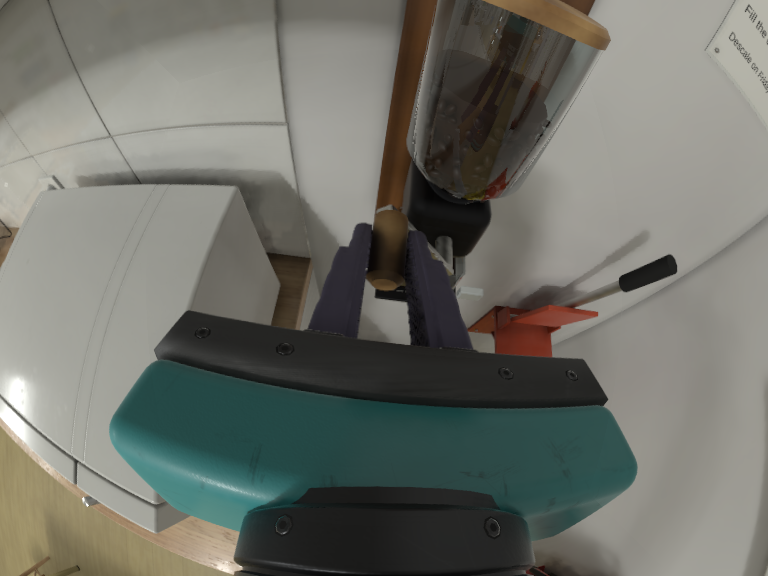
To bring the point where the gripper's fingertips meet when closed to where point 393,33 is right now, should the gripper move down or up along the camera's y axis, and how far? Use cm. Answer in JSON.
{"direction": "up", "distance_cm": 18.5}

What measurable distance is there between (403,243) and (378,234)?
0.017 metres

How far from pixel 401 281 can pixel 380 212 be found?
0.164 ft

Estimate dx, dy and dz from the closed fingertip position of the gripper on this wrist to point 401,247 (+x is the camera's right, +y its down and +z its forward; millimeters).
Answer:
(8, 5, -18)

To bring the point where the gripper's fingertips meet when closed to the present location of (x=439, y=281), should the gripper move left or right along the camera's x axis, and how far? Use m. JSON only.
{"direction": "right", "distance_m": 0.023}

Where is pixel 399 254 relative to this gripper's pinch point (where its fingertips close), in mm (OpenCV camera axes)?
(7, 10, -21)

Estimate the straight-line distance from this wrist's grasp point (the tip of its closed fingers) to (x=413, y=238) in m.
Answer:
0.025

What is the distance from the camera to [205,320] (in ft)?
0.246

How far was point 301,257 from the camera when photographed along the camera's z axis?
22.10 inches

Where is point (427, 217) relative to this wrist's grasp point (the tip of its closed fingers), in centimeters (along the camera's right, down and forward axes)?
(3.5, -3.1, 5.2)

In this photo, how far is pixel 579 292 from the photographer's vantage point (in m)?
0.581

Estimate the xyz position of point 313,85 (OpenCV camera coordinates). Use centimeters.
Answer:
(-7.0, -20.0, 24.7)

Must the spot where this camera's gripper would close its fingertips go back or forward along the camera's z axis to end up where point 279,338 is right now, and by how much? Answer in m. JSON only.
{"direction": "back", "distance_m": 0.131}

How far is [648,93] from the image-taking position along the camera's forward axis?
0.574 ft

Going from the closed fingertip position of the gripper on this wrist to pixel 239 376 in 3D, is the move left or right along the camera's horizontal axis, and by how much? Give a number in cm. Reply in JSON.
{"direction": "left", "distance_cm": 3.7}

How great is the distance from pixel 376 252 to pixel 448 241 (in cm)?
11.2

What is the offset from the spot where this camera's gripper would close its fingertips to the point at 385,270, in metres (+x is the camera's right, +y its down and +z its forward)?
(-0.002, 0.021, -0.028)

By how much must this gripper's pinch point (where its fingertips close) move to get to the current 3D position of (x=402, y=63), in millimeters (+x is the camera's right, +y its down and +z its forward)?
(13, -158, 0)

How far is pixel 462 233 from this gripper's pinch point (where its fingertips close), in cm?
9.8

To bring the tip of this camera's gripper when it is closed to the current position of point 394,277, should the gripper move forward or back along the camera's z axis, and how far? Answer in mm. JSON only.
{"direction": "back", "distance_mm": 26}
